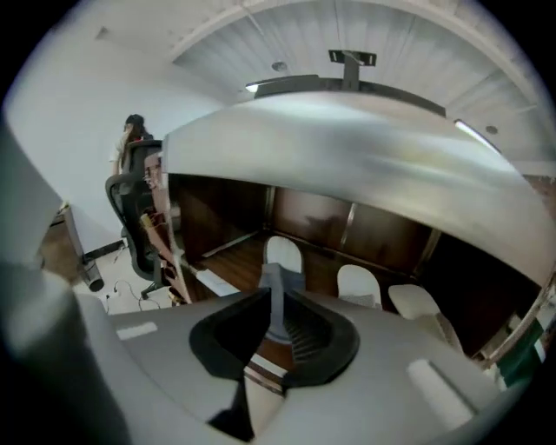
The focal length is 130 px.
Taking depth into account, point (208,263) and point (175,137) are 0.304 m apart.
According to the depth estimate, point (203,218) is 0.330 m from the camera.
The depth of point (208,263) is 0.327 m.
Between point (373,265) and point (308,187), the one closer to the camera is point (308,187).
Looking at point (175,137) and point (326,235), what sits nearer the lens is point (175,137).
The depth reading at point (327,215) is 0.508 m.
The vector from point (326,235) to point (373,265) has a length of 0.230 m.
